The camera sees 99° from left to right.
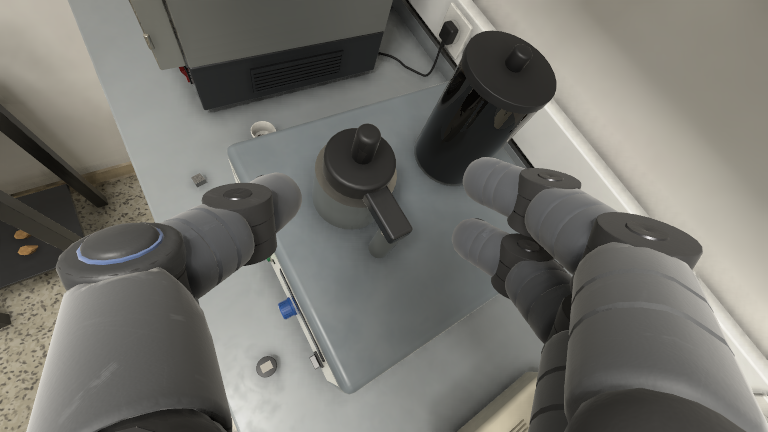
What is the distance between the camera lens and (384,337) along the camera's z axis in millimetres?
397

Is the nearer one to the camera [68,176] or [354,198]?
[354,198]

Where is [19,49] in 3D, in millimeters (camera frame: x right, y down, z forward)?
(-977, -446, 885)

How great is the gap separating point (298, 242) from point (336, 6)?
18.01 inches

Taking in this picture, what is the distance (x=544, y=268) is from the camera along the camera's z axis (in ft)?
0.400

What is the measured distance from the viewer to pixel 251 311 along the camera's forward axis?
1.792 feet

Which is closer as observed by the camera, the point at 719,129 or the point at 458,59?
the point at 719,129

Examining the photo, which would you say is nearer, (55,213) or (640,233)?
(640,233)

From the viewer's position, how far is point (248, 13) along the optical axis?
532 mm

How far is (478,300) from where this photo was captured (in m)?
0.447

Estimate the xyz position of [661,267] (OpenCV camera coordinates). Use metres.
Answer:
(0.058, 0.011, 0.069)

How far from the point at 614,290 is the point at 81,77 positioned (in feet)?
4.738

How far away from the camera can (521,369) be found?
2.030ft

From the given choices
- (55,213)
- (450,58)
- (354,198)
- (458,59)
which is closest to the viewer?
(354,198)

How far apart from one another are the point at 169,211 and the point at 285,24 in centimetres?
38.7

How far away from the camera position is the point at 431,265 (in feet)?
1.476

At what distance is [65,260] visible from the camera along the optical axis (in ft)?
0.261

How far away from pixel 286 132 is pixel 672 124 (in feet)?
1.965

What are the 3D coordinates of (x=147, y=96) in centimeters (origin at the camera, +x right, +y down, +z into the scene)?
(-46.9, -23.7, 65.4)

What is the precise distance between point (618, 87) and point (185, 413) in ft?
2.347

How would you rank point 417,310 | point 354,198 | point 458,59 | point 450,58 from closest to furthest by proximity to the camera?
point 354,198
point 417,310
point 458,59
point 450,58

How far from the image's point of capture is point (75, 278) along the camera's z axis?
76mm

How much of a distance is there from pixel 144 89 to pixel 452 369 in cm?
80.1
